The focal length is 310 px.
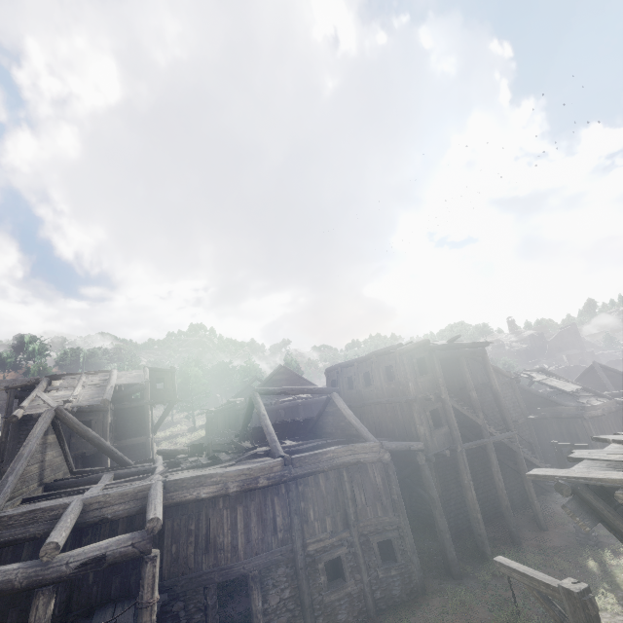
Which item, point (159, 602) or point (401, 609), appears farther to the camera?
point (401, 609)

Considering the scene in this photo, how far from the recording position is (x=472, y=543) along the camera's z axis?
15727 mm

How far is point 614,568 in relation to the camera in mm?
13234

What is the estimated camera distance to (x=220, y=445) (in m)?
14.8

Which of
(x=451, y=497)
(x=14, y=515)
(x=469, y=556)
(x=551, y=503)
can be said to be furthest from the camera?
(x=551, y=503)

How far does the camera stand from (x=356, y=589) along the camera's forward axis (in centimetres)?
1185

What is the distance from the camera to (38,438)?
12.3 m

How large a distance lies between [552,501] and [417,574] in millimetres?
13340

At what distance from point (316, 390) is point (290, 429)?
4381 millimetres

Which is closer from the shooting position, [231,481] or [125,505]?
[125,505]

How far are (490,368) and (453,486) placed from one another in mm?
7406

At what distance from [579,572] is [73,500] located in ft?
65.4

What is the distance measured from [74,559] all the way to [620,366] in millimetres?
78182

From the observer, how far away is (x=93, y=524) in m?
9.70

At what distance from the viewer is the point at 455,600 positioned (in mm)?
11984

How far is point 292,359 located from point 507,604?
42.8m

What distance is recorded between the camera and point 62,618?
878cm

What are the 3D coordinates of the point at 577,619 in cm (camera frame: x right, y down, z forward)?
(388, 449, 454)

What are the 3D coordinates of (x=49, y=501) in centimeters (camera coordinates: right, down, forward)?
(-836, 606, 992)

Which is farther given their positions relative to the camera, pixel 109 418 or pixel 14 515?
pixel 109 418

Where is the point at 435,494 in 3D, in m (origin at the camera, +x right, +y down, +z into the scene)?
(5.77, 8.54, 14.49)

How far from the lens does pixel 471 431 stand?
20.2m

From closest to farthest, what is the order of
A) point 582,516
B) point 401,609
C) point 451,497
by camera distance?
point 582,516 < point 401,609 < point 451,497
